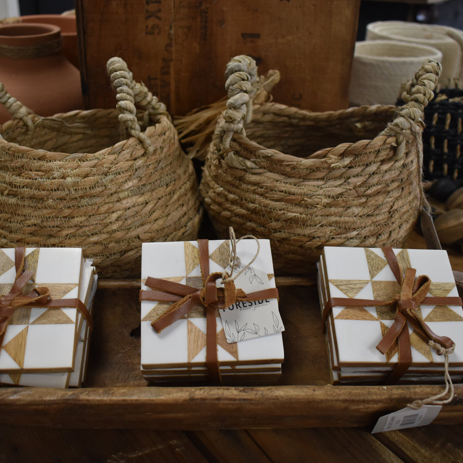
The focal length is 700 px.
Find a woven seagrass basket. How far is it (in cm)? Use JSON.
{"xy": [314, 170], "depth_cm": 59.9}
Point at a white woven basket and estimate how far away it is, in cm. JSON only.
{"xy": [422, 39], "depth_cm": 109.2}
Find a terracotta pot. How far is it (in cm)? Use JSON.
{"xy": [30, 71], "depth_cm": 81.7}
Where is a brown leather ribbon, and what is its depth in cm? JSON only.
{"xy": [6, 311], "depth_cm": 54.4}
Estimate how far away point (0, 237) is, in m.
0.634
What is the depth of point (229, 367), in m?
0.548
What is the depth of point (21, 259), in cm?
57.7
